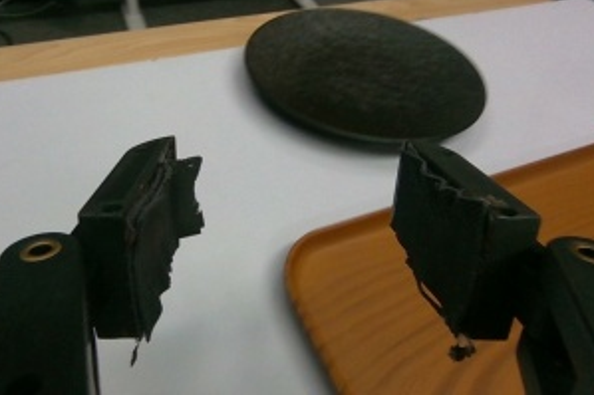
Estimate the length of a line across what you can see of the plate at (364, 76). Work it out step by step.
Real size ≈ 20.5 cm
Opposite edges: (245, 61), (486, 91)
Size in the image = √((486 − 245)² + (91 − 61)²) = 243 px
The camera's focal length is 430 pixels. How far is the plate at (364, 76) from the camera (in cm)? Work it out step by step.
Distance = focal length × real size ÷ size in the image = 430 × 20.5 ÷ 243 = 36.3 cm
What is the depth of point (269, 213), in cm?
28.1
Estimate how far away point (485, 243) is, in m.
0.07
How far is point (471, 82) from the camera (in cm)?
37.1
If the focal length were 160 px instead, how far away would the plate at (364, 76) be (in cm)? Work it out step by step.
Distance = focal length × real size ÷ size in the image = 160 × 20.5 ÷ 243 = 13.5 cm
